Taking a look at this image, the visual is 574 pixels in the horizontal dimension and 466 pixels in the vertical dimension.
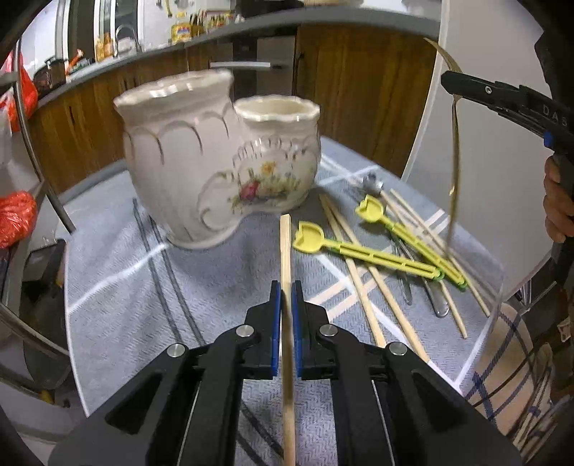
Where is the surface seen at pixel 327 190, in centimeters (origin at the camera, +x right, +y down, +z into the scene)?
(5.2, -5.4, 25.6)

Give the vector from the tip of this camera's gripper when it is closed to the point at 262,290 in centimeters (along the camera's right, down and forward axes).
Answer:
(-1.6, 0.6, 3.3)

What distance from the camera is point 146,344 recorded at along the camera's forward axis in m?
0.12

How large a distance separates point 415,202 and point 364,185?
0.252ft

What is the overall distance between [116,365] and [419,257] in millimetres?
282

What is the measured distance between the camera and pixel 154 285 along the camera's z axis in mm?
155

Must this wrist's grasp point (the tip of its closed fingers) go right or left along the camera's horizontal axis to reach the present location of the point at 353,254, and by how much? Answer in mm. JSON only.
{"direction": "right", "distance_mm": 61}

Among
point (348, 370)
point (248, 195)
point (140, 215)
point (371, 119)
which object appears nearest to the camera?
point (348, 370)

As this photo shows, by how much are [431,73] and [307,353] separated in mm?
501

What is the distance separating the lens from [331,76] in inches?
18.20

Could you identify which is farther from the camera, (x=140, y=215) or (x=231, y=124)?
(x=140, y=215)

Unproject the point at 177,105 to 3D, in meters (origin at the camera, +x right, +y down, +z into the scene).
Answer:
(-0.065, -0.080, 0.106)

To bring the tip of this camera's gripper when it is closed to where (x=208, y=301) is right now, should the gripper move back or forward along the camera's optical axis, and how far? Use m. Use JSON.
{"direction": "forward", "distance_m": 0.022}

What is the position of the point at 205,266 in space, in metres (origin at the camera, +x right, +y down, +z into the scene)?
(-0.065, 0.025, 0.173)

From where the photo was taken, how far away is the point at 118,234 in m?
0.18

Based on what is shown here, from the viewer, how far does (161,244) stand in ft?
0.60

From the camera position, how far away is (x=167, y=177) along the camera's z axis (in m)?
0.14

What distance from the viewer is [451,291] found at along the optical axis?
0.540ft

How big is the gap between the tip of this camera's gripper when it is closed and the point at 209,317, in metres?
0.06

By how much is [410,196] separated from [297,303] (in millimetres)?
247

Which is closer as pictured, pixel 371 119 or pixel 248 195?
pixel 248 195

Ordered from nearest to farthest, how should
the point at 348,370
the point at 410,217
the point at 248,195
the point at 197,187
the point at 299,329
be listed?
the point at 348,370
the point at 299,329
the point at 197,187
the point at 248,195
the point at 410,217

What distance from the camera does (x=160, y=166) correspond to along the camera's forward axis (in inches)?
5.15

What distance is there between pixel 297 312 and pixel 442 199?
0.36 metres

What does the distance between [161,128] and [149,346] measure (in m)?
0.15

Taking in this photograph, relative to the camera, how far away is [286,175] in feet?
0.65

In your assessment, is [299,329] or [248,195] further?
[248,195]
